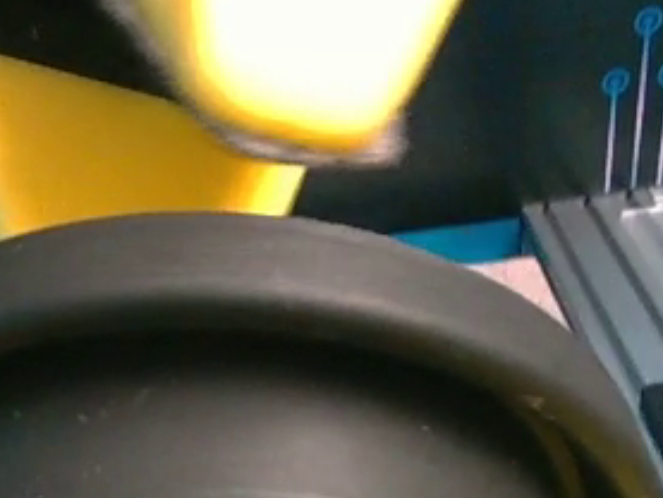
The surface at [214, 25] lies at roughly 67 millimetres from the camera.
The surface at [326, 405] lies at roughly 71 millimetres from the camera.
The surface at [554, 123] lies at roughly 689 millimetres from the camera.
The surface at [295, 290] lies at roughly 69 millimetres from the camera.
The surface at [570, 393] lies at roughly 77 millimetres from the camera.
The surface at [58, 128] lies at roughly 118 millimetres from the camera.
